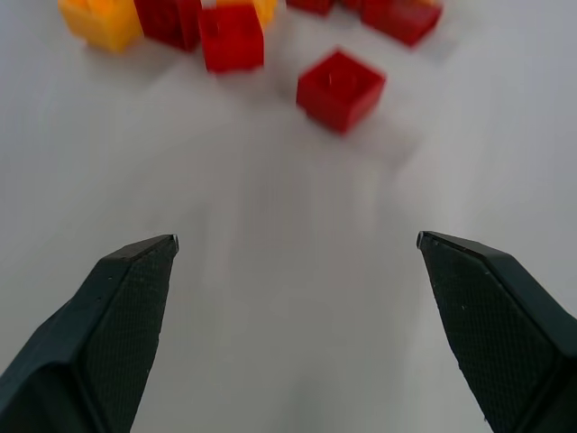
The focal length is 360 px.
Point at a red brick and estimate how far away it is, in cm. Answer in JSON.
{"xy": [342, 87], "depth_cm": 18.2}
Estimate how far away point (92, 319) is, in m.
0.060
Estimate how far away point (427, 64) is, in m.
0.228
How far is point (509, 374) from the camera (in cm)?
6.7
